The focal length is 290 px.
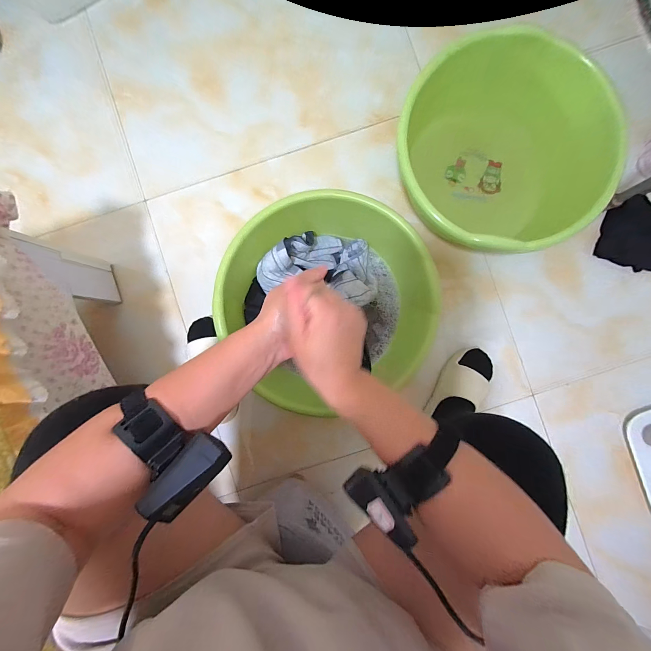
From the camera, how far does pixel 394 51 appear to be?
735mm

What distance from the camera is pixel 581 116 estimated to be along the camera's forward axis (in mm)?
570

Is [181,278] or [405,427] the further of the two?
[181,278]

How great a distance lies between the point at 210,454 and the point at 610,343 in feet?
2.84

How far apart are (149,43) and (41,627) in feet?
3.77

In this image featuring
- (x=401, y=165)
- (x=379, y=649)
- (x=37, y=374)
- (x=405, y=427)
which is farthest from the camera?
(x=401, y=165)

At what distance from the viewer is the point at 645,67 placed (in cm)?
75.7

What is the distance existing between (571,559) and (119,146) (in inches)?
44.07

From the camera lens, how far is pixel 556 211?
614 mm

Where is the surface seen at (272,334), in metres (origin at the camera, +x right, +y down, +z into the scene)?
(-0.054, 0.009, 0.296)

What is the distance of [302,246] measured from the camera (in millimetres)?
655

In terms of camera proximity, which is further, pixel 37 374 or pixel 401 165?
pixel 401 165

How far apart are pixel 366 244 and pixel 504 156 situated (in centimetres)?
41.9

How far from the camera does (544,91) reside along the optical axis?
1.945 ft

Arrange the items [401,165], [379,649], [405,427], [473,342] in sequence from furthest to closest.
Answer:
[473,342], [401,165], [405,427], [379,649]

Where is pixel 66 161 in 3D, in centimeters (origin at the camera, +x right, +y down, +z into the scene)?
(-68.4, -43.3, 75.9)

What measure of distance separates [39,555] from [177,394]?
124 millimetres

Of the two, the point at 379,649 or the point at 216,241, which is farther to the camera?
the point at 216,241

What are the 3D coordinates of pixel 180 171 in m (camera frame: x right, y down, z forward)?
(-0.394, -0.419, 0.781)

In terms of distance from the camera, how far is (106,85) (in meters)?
0.76

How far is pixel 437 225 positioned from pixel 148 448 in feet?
2.03

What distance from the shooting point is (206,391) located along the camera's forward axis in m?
0.26

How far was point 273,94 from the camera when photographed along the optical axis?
0.78 metres
